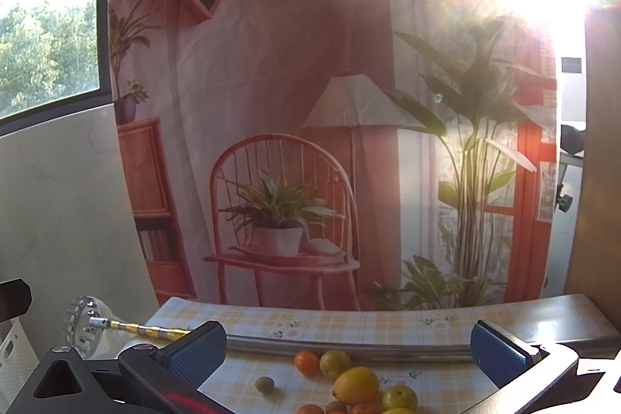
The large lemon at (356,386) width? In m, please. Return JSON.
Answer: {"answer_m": 0.063}
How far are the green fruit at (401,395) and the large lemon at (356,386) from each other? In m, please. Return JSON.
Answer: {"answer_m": 0.061}
